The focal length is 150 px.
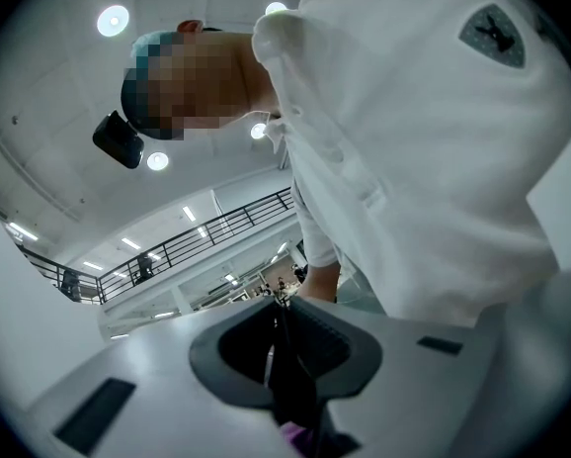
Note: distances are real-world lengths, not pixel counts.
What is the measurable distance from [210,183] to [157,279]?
334.9 cm

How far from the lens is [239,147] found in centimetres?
494.0

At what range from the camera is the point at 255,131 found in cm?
414.7

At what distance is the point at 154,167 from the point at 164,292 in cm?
302.6

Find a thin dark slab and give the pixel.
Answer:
(291, 391)

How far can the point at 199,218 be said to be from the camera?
244.67 inches

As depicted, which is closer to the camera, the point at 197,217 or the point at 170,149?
the point at 170,149

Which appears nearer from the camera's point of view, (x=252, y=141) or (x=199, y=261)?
(x=199, y=261)

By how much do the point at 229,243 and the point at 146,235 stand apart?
449.3cm

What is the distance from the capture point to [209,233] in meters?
4.005

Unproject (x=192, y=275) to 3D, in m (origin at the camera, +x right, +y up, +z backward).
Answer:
(-2.293, -1.165, -3.246)

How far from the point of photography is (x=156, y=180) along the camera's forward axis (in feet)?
12.047

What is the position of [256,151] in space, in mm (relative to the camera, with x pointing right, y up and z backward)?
(-1157, 3083, -5469)

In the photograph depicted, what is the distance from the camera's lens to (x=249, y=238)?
408.1 centimetres

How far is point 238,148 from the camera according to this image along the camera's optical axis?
4932 millimetres

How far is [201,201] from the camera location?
5506 mm

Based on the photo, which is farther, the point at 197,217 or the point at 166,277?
the point at 197,217

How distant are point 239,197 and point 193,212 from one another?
100.30 inches
